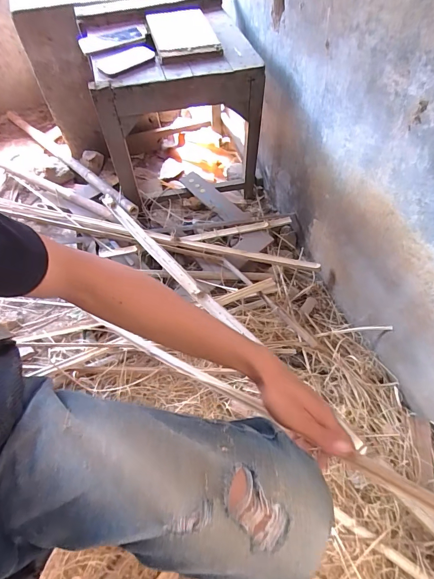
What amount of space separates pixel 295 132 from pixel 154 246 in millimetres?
486

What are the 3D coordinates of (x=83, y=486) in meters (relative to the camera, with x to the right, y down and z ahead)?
(-0.127, 0.186, 0.334)

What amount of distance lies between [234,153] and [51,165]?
69.5 centimetres

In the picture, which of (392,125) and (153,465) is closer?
(153,465)

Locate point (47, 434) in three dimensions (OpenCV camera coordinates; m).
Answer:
(-0.179, 0.152, 0.370)

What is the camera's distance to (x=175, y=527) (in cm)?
29.5

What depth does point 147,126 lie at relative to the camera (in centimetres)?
130.6

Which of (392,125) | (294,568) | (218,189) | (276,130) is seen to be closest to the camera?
(294,568)

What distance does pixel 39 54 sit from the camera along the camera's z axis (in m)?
1.051

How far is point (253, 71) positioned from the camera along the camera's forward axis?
82.1cm

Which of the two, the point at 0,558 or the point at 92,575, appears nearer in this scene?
the point at 0,558

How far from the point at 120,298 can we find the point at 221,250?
0.574 m

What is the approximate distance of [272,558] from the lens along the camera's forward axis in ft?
0.930

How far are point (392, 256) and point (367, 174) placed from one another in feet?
0.546

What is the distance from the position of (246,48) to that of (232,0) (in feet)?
1.001

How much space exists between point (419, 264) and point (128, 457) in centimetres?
54.9

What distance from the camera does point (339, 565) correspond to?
0.597m

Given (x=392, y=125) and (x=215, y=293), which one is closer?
(x=392, y=125)

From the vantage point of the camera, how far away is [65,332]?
0.876 meters

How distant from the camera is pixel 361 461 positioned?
15.44 inches

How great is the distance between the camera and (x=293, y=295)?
935 mm

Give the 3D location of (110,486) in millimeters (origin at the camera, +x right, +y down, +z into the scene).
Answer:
(-97, 179, 323)

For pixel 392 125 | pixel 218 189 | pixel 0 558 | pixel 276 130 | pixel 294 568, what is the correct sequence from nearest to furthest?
pixel 294 568, pixel 0 558, pixel 392 125, pixel 276 130, pixel 218 189
